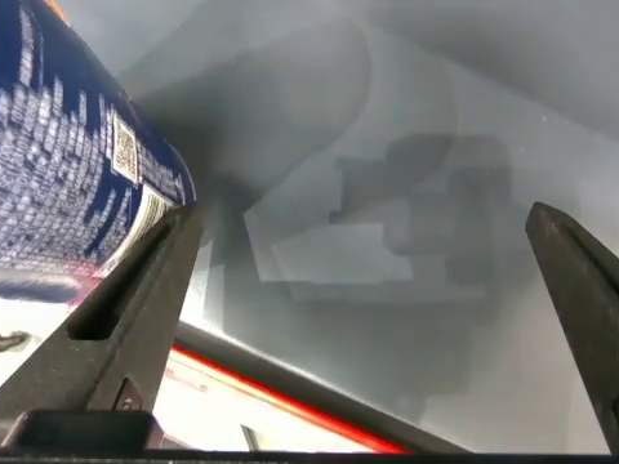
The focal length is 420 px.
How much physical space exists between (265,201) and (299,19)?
3.12 inches

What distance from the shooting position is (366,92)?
0.562 ft

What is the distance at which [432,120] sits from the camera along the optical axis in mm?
170

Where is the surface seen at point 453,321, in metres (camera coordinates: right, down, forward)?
(0.054, 0.033, 0.154)

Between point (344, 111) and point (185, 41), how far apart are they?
0.070 meters

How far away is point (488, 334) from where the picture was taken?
6.06 inches

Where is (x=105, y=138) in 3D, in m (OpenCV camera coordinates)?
(-0.043, -0.020, 0.093)

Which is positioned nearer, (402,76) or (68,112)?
(68,112)

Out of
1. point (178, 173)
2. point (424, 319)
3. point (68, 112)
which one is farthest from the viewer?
point (424, 319)

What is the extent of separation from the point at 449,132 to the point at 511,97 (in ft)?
0.108

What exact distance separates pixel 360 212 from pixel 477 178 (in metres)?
0.050

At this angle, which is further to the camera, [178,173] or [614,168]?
[614,168]

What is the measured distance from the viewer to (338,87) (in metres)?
0.171

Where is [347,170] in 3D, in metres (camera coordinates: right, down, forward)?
(0.015, -0.023, 0.164)

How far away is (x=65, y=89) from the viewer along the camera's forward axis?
80 mm

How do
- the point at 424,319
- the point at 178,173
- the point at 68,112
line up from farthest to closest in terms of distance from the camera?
1. the point at 424,319
2. the point at 178,173
3. the point at 68,112

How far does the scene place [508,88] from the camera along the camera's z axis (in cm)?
17.5

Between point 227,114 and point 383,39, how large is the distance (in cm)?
7.2

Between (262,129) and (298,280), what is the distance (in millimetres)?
60

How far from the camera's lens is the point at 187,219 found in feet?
0.389

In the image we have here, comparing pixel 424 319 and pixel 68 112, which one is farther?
pixel 424 319

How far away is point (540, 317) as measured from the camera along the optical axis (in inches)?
6.15

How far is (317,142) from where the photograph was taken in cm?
16.6
